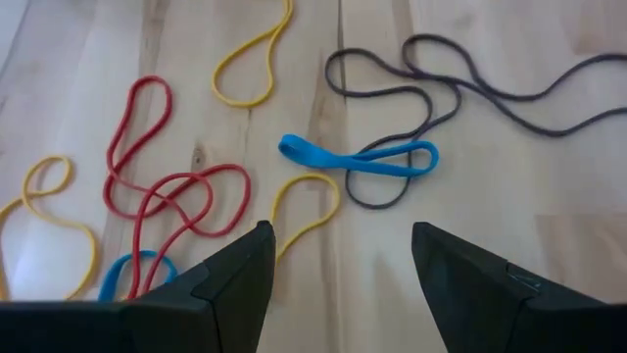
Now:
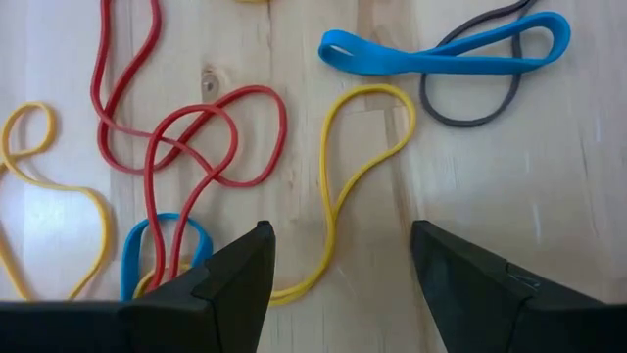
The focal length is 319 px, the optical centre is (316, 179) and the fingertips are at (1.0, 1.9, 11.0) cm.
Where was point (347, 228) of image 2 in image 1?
[284, 274]
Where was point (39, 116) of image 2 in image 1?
[59, 166]
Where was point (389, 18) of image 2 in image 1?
[330, 130]
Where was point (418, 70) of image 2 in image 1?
[344, 167]
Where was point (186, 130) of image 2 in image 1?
[174, 190]
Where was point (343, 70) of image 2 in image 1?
[294, 161]
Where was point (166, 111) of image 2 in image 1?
[161, 174]
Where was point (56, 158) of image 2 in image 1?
[65, 200]
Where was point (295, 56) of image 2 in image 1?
[262, 147]
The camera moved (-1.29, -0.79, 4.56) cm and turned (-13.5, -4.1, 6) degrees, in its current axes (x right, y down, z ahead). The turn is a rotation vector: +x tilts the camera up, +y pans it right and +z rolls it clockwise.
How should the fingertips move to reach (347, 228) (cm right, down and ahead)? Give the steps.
Same point in image 1: (284, 274)
Lens distortion: small
Corrected for the turn = (284, 274) rotated by (13.5, 4.1, -6) degrees = (314, 198)
Disparity in x = 314 − 347 = -33 px
Pixels from centre = 314 − 316 = -2 px
Depth = (focal length × move right − pixels from centre × move ahead) ÷ disparity = (319 × (-1.29) − (-2) × 4.56) ÷ (-33) = (-411.51 − (-9.12)) ÷ (-33) = -402.39 ÷ (-33) = 12.2 cm
Right of the camera = (x − centre x) × depth ÷ focal length = (347 − 316) × 12.2 ÷ 319 = 1.2 cm
Down from the camera = (y − centre y) × depth ÷ focal length = (228 − 179) × 12.2 ÷ 319 = 1.9 cm
From the fingertips = (right, down, depth) − fingertips = (1.2, 1.9, 12.2) − (1.0, 1.9, 11.0) = (0.2, 0.0, 1.2) cm
Between the fingers? maybe
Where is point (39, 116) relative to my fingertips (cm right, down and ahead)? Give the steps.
Same point in image 1: (59, 166)
Lens distortion: small
Corrected for the turn = (59, 166) rotated by (13.5, 4.1, -6) degrees = (85, 117)
Disparity in x = 85 − 39 = 46 px
Pixels from centre = 85 − 316 = -231 px
Depth = (focal length × move right − pixels from centre × move ahead) ÷ disparity = (319 × (-1.29) − (-231) × 4.56) ÷ 46 = (-411.51 − (-1053.36)) ÷ 46 = 641.85 ÷ 46 = 14.0 cm
Right of the camera = (x − centre x) × depth ÷ focal length = (39 − 316) × 14.0 ÷ 319 = -12.2 cm
Down from the camera = (y − centre y) × depth ÷ focal length = (116 − 179) × 14.0 ÷ 319 = -2.8 cm
From the fingertips = (right, down, depth) − fingertips = (-12.2, -2.8, 14.0) − (1.0, 1.9, 11.0) = (-13.2, -4.7, 3.0) cm
Between the fingers? no
